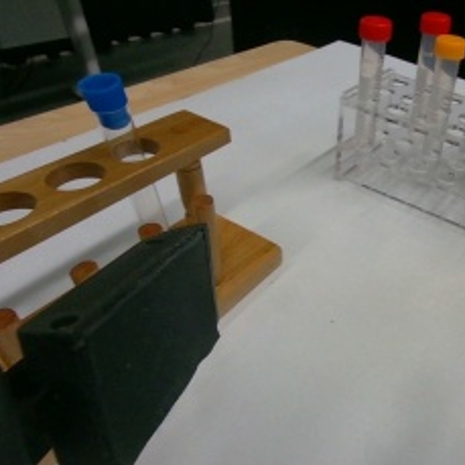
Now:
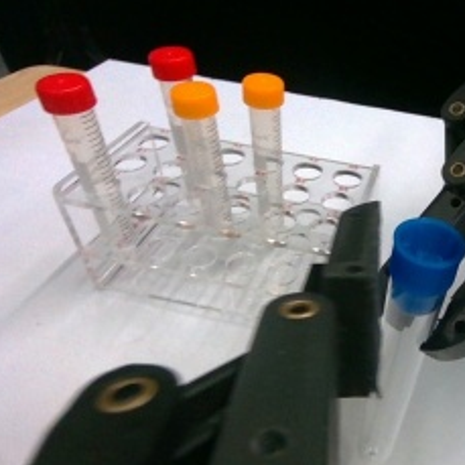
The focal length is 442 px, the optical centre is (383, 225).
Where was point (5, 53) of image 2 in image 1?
[236, 41]
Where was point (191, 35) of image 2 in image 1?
hidden
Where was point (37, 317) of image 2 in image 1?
[298, 185]
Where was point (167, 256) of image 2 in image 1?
[395, 160]
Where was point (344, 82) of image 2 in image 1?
out of view
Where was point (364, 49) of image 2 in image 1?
out of view
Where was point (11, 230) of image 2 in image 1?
[280, 133]
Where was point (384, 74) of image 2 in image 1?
out of view
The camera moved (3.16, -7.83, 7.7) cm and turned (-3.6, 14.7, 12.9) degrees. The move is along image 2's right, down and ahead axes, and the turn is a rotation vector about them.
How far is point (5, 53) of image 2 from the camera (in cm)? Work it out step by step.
Same point in image 1: (236, 41)
Lens distortion: too large to triangulate
Depth by eye ≈ 116.2 cm
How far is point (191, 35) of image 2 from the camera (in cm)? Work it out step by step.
Same point in image 1: hidden, so can't triangulate
Depth by eye ≈ 108.1 cm
